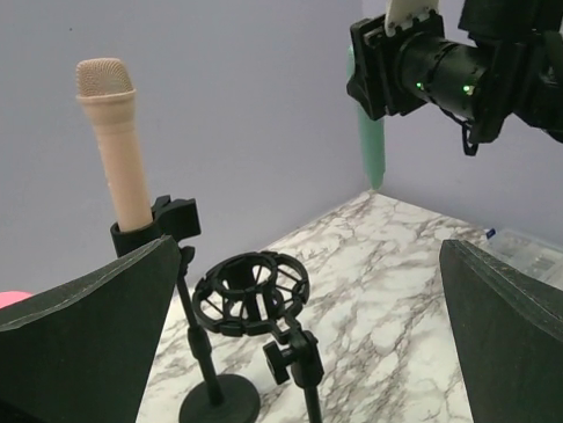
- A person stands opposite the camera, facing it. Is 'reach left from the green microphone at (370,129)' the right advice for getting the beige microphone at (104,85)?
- no
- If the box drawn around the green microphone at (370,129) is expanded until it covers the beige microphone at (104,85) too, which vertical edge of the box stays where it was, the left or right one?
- right
